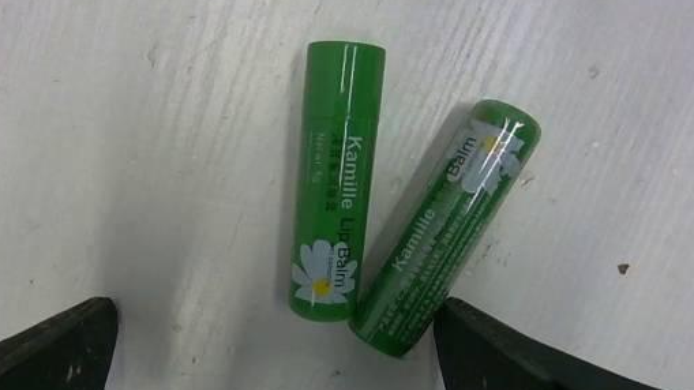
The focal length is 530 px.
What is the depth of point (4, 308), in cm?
15.0
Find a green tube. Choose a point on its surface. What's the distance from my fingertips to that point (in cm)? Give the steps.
Where the fingertips would meet: at (272, 311), depth ≈ 14.9 cm
Green tube: at (495, 142), depth ≈ 12.6 cm
Forward = object depth - fingertip depth = 12.6 - 14.9 = -2.3 cm
Right of the fingertips ≈ 5.4 cm
Down from the fingertips ≈ -4.3 cm
Total distance = sqrt(forward^2 + right^2 + down^2) = sqrt((-2.3)^2 + 5.4^2 + (-4.3)^2) = 7.3 cm
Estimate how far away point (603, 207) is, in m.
0.145
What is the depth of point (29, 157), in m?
0.141
